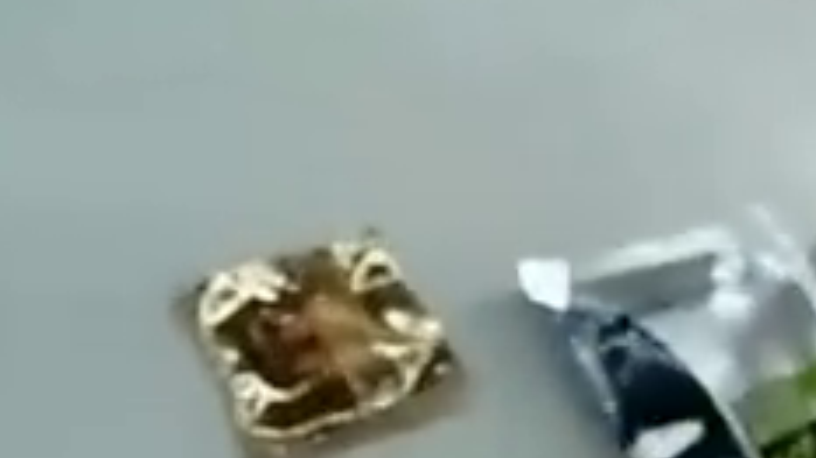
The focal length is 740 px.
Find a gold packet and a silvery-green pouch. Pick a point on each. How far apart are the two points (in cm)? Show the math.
Gold packet: at (316, 351), depth ~ 20.3 cm
Silvery-green pouch: at (768, 414), depth ~ 19.6 cm
Offset across the image ~ 13.5 cm
Depth offset = 20.3 - 19.6 = 0.7 cm
Distance = sqrt(offset across the image**2 + depth offset**2) = sqrt(13.5**2 + 0.7**2) = 13.5 cm
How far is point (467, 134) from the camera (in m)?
0.271
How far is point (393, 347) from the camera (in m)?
0.206
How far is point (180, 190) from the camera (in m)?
0.239
